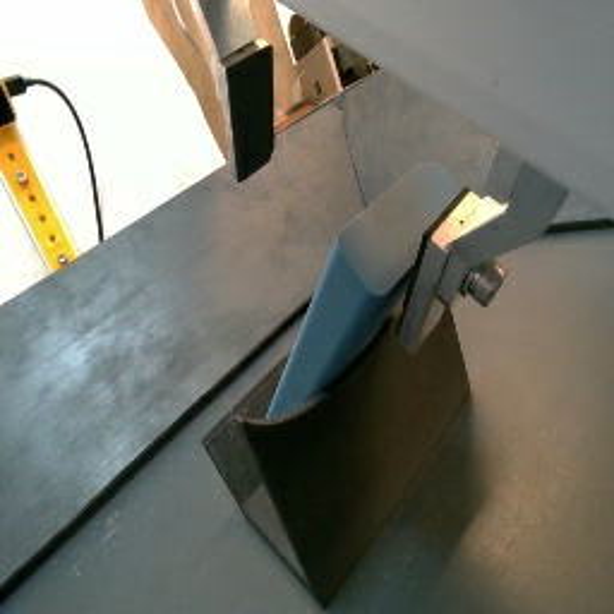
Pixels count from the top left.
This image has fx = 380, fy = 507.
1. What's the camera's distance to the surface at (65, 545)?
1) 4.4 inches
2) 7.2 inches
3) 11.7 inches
3)
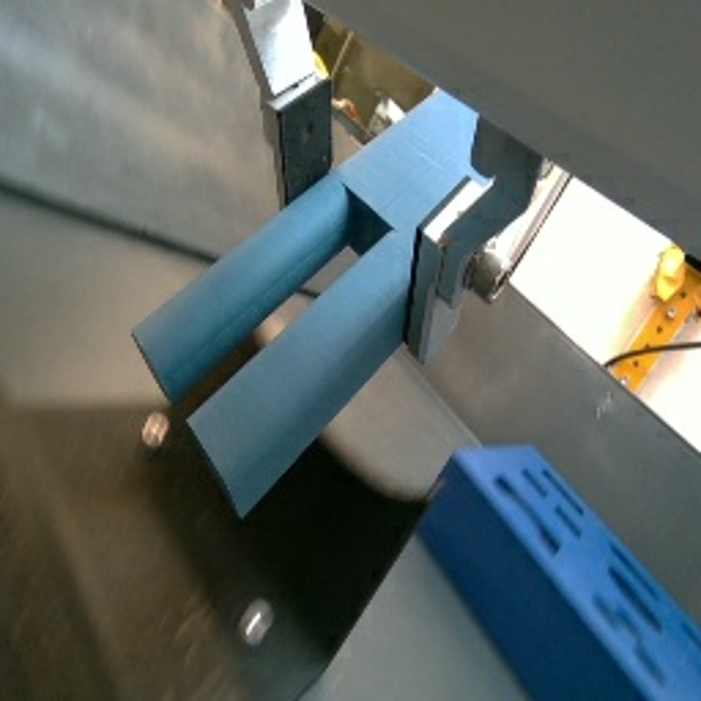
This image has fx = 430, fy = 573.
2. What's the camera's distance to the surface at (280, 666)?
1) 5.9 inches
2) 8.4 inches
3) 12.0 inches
1)
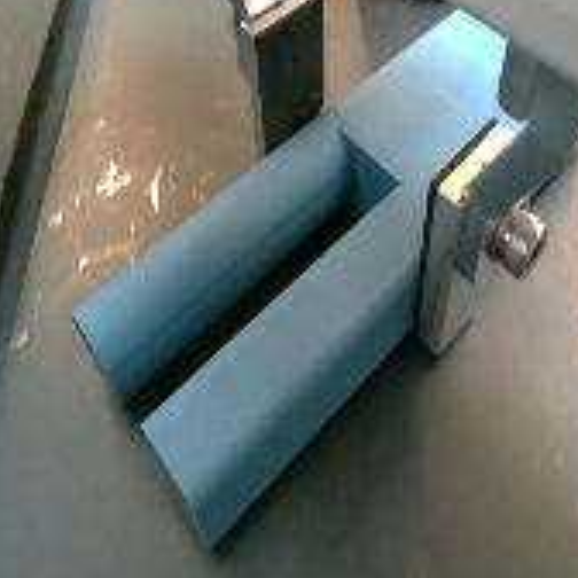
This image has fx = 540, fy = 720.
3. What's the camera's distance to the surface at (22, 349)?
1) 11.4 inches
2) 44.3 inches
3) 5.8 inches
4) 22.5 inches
3)
